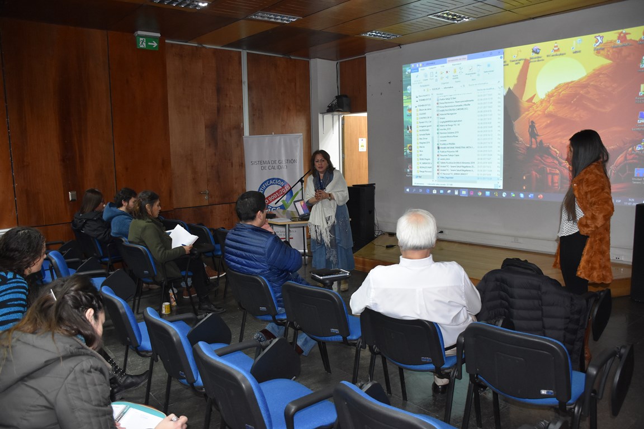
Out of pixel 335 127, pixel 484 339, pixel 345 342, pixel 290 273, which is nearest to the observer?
pixel 484 339

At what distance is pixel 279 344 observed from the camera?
231 centimetres

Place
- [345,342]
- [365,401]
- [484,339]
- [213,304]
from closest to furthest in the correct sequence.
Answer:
[365,401], [484,339], [345,342], [213,304]

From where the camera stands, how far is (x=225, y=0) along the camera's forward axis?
5.17m

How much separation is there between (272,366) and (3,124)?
16.5ft

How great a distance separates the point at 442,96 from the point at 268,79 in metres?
3.02

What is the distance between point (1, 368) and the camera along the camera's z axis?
53.9 inches

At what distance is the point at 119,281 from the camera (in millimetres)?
3561

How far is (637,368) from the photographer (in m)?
3.39

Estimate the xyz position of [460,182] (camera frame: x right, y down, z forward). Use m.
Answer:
(1.95, -0.45, 6.76)

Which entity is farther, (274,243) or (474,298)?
(274,243)

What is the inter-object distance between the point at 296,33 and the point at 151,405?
5337 mm

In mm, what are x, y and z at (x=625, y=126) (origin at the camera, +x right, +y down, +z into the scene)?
(3306, -958, 5227)

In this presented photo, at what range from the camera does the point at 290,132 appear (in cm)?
854

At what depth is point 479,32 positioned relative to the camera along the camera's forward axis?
253 inches

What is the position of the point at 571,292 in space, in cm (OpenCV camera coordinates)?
(127, 40, 244)

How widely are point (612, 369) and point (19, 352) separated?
366 centimetres

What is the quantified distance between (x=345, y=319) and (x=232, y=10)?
4.23m

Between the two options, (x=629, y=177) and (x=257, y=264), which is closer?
(x=257, y=264)

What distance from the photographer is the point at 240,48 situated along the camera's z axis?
773cm

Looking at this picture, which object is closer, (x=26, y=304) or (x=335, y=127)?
(x=26, y=304)

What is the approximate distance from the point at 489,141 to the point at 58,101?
218 inches

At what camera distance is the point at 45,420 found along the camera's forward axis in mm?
1395
